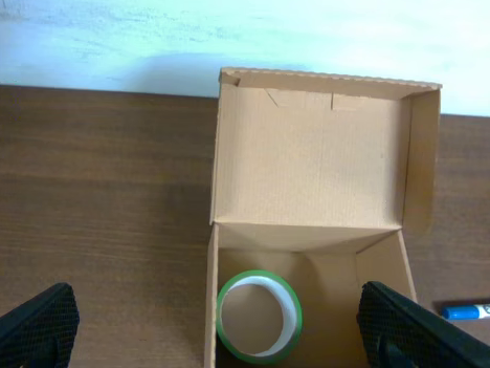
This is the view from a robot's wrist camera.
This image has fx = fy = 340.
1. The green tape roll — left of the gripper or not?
No
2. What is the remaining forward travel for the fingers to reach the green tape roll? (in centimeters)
Something like 21.0 centimeters.
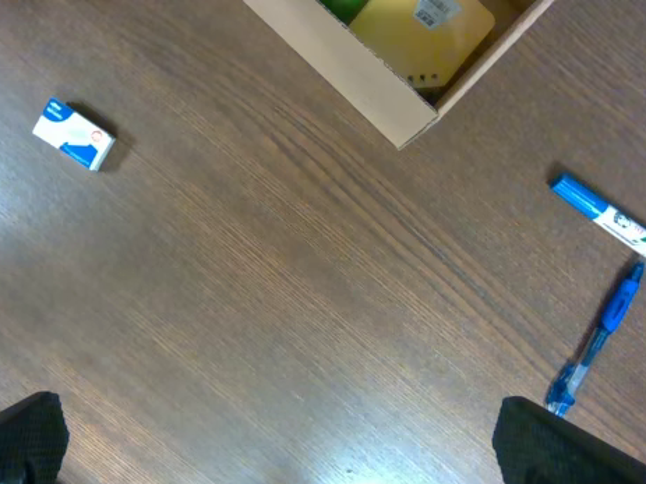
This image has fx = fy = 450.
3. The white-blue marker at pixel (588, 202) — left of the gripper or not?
No
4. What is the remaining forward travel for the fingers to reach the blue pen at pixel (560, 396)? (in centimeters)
Something like 19.0 centimeters.
